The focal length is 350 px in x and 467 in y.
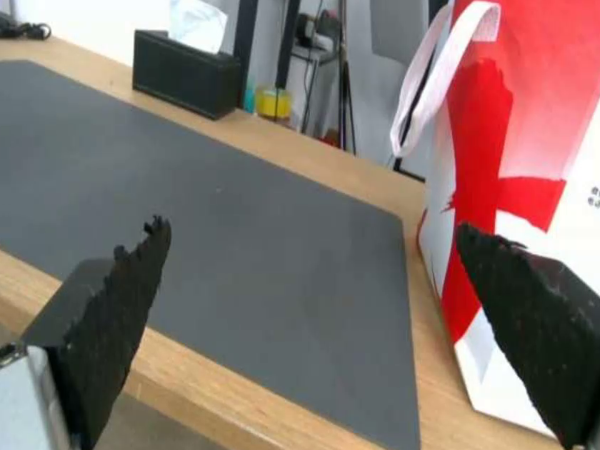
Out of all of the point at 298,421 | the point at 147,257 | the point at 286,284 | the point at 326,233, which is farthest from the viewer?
the point at 326,233

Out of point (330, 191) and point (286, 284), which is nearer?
point (286, 284)

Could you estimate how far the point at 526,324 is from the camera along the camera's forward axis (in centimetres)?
9.5

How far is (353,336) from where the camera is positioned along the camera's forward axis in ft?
1.138

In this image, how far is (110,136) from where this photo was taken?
53.4 centimetres

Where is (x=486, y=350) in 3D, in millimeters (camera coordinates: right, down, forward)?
(159, 81, 299)

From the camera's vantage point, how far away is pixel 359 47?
9.306 ft

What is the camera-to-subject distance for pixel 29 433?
0.055 m

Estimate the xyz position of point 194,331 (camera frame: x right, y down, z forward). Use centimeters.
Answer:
(-9.2, 7.0, 29.6)

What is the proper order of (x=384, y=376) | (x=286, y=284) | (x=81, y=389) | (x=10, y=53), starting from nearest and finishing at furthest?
1. (x=81, y=389)
2. (x=384, y=376)
3. (x=286, y=284)
4. (x=10, y=53)

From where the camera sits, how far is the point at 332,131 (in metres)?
2.862

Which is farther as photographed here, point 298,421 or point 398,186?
point 398,186

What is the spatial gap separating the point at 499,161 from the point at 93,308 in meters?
0.309

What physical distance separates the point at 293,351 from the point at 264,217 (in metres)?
0.193

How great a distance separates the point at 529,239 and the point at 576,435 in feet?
0.732

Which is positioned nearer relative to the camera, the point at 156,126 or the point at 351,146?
the point at 156,126

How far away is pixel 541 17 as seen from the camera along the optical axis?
0.891ft

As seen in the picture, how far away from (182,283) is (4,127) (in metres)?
0.365

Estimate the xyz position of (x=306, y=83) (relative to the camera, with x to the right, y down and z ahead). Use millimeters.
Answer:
(35, -600, 1967)

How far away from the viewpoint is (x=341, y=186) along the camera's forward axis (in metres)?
0.645

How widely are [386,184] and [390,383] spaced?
0.456m

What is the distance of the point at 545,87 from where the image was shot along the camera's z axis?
26.9 centimetres

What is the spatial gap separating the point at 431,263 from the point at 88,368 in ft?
1.243
